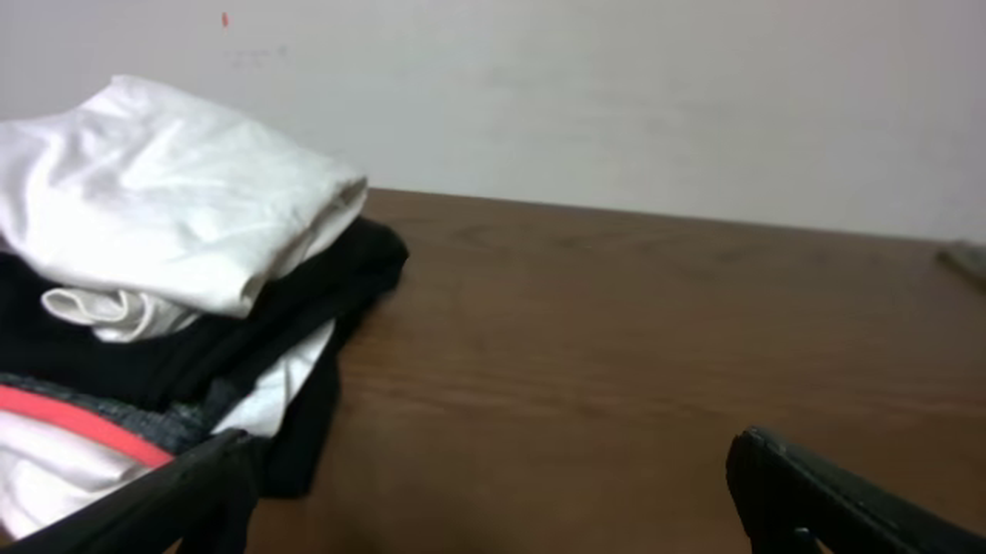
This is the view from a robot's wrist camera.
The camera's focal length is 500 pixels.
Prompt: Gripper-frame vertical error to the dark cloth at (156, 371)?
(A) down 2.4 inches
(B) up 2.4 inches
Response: (A)

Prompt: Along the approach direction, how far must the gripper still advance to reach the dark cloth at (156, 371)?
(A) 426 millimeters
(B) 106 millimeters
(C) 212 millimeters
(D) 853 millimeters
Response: (B)

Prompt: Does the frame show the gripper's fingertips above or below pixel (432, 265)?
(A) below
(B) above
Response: (A)

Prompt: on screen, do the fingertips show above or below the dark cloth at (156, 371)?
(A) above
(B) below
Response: (B)

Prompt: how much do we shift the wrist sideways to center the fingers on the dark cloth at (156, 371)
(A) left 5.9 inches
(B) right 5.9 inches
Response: (A)

